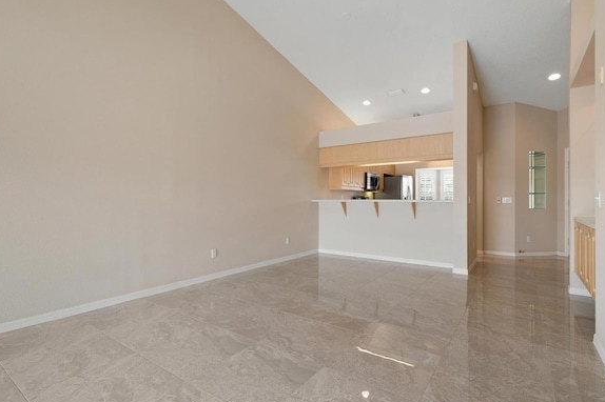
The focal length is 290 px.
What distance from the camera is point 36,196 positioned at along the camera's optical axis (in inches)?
112

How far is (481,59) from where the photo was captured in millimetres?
4749

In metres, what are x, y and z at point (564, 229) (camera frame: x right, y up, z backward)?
(5.42, -0.60, -5.90)

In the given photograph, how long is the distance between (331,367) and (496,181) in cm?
599

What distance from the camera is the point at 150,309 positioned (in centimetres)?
316

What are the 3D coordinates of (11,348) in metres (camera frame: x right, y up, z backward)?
(-2.34, -1.19, -2.37)

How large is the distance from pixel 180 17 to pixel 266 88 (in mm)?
1675

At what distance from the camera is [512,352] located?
2139 mm

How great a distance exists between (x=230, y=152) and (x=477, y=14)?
3.96 meters

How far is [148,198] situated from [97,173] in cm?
60

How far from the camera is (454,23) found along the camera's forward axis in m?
4.08

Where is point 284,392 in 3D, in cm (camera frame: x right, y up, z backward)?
(-11, -116, -175)

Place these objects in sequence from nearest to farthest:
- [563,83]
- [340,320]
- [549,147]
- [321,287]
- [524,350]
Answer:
[524,350] < [340,320] < [321,287] < [563,83] < [549,147]

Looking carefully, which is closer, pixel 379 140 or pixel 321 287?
pixel 321 287

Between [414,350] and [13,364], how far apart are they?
9.67ft

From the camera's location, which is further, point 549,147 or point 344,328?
point 549,147

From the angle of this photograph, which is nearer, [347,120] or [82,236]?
[82,236]

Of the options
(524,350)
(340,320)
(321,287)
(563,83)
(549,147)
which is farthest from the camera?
(549,147)

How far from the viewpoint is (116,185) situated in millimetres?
3385

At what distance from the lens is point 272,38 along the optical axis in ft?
17.1

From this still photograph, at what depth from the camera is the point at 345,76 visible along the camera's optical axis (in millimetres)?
5817

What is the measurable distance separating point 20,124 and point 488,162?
24.8 feet

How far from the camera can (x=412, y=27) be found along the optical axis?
431cm
